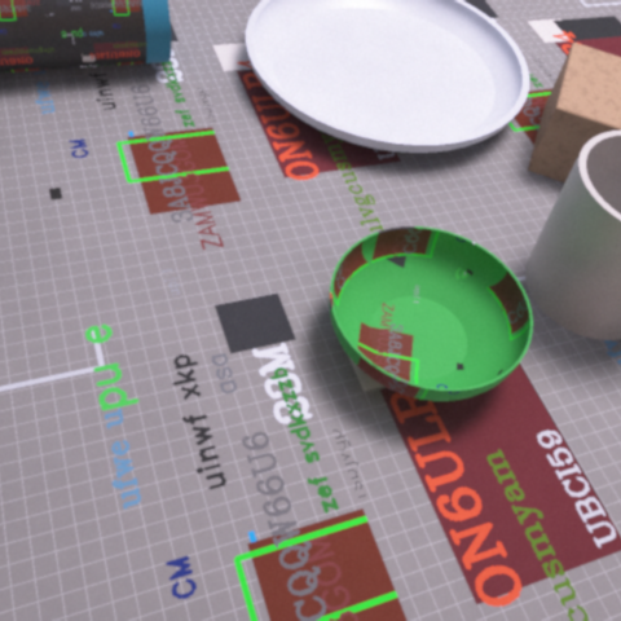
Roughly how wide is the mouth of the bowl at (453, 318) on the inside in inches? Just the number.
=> 3.8
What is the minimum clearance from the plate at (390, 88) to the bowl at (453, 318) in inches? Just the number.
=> 3.0
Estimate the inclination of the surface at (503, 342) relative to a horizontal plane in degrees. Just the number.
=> 45
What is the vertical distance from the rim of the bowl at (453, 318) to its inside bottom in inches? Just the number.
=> 1.1
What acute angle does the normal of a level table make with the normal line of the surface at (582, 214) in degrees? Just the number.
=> 90
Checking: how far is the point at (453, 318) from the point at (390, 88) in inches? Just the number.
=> 7.5
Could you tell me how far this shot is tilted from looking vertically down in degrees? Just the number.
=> 38
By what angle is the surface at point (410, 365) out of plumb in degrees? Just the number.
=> 90
